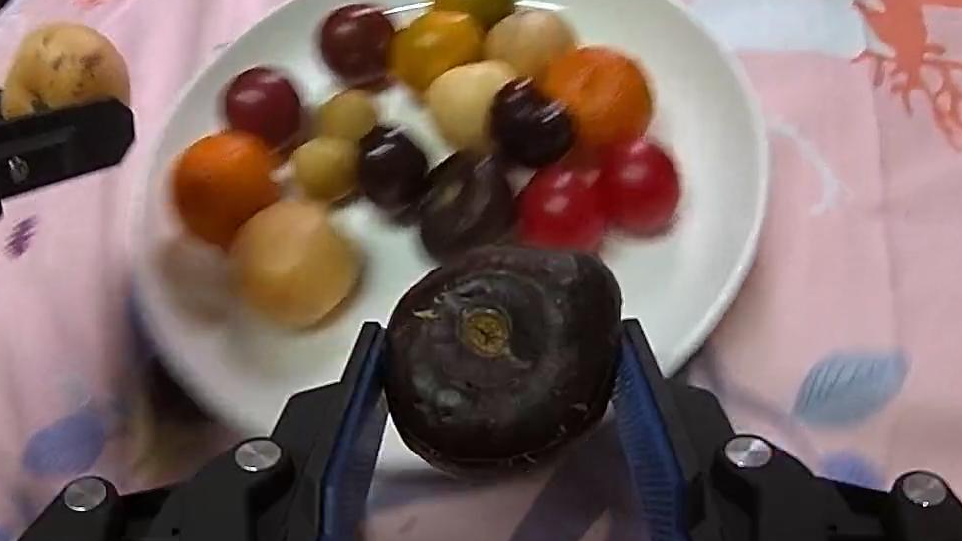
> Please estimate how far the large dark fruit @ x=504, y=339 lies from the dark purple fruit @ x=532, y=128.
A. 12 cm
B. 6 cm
A
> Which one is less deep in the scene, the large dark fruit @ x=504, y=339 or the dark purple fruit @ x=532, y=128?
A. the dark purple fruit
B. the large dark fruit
B
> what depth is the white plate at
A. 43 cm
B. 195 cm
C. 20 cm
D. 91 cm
C
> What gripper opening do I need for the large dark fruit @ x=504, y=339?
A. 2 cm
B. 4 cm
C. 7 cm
B
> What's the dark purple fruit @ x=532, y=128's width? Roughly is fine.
3 cm
